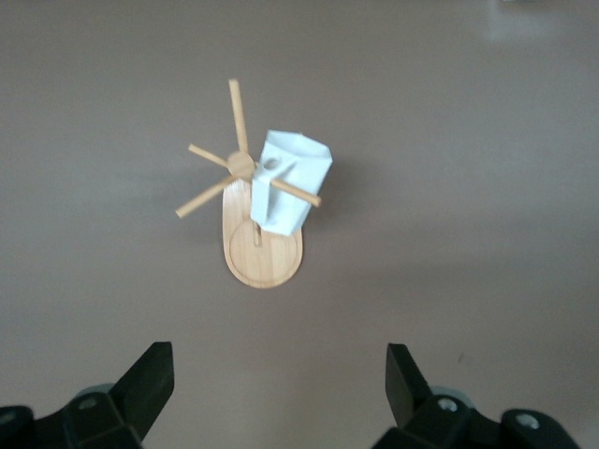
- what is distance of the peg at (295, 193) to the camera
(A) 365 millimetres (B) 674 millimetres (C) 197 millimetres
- A
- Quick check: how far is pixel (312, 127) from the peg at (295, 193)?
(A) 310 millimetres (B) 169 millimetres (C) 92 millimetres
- A
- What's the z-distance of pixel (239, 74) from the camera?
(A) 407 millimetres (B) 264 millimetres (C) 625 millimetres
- C
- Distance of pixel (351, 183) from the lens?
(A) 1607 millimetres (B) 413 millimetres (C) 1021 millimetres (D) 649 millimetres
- D
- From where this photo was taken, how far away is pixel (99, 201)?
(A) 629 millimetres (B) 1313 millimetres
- A
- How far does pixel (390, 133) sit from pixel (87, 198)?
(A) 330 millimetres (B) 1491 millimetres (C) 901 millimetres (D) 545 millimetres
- D
